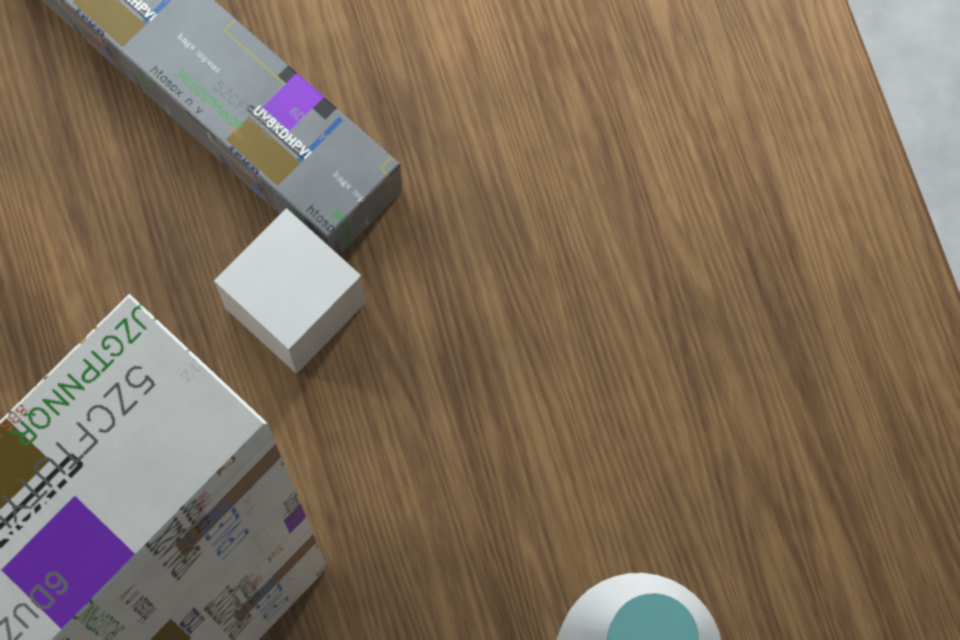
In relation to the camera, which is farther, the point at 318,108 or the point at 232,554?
the point at 318,108

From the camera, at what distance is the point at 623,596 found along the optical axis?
0.738m

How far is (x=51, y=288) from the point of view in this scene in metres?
0.924

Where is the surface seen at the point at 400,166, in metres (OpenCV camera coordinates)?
(-0.034, -0.066, 0.905)

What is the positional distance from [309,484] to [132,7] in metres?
0.222

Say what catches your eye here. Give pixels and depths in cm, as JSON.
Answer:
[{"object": "cube", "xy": [291, 290], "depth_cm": 87.9}]

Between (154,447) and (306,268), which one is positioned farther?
(306,268)

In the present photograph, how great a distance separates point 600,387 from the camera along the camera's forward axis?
91.4cm

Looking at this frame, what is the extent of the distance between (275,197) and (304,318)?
2.51 inches

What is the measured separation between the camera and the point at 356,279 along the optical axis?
88.1 centimetres

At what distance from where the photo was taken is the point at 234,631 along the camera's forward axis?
32.38 inches

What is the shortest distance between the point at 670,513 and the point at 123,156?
28.9 centimetres

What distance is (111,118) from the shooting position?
944 millimetres

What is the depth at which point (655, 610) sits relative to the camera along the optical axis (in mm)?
702

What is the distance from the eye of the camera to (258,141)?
903 mm

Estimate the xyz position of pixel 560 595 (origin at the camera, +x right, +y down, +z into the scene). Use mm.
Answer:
(34, 117, 891)

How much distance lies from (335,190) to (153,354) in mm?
288
